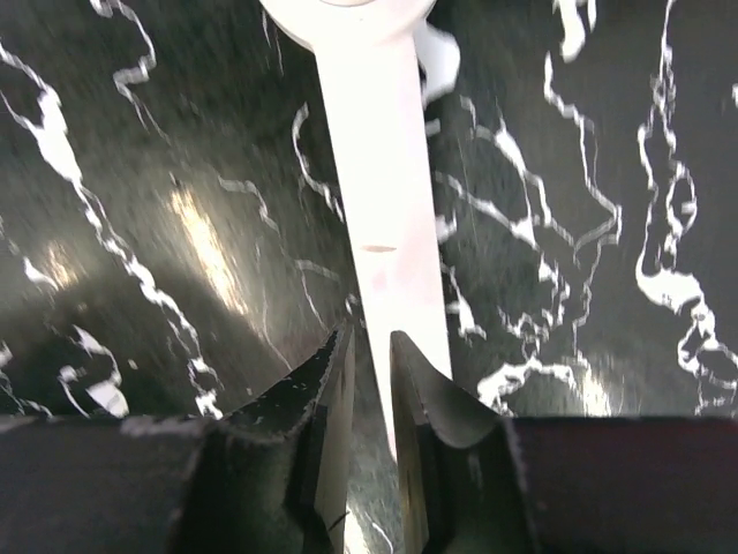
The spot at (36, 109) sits 0.15 meters from the camera.
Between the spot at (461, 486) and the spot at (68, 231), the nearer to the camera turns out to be the spot at (461, 486).
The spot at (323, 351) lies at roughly 0.12 meters from the camera.
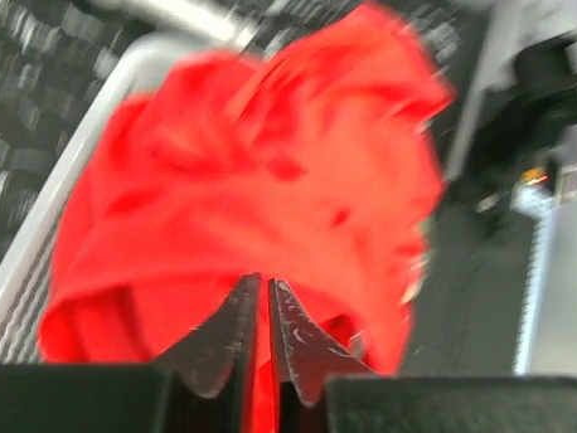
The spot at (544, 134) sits 0.49 meters from the camera.
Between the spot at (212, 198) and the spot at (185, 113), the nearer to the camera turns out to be the spot at (212, 198).
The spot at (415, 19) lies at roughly 0.69 meters from the camera.
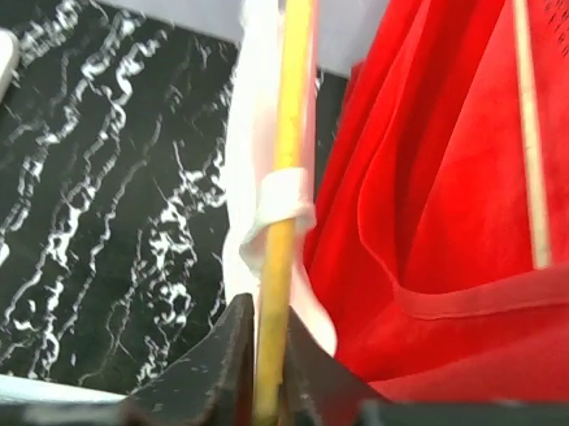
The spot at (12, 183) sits 0.53 meters from the camera.
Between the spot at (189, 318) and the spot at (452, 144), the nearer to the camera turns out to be the spot at (452, 144).
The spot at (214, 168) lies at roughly 0.56 meters from the camera.
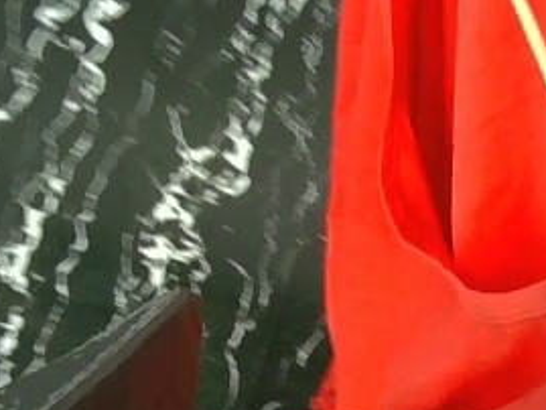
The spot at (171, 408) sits 0.13 meters from the camera.
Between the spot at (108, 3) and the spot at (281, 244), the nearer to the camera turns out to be the spot at (281, 244).
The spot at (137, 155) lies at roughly 0.64 meters from the camera.
